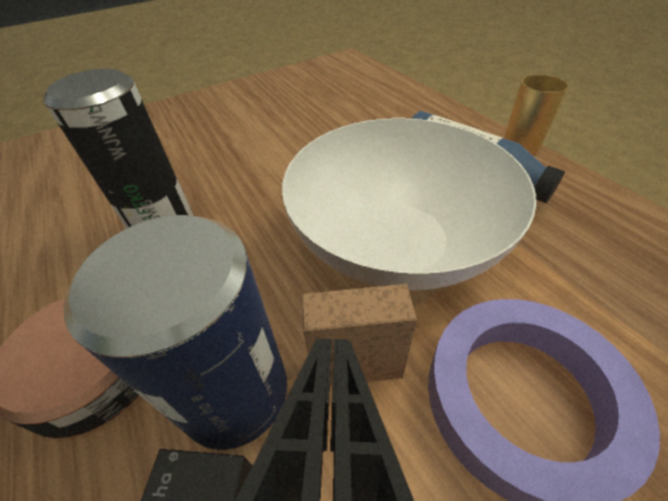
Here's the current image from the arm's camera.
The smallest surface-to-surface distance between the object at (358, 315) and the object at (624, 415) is 1.6 centimeters.
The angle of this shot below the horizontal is 48 deg.
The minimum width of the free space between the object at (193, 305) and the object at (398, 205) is 5.2 centimeters.
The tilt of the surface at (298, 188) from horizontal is 66 deg.
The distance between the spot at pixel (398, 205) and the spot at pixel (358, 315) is 17.8 centimeters.
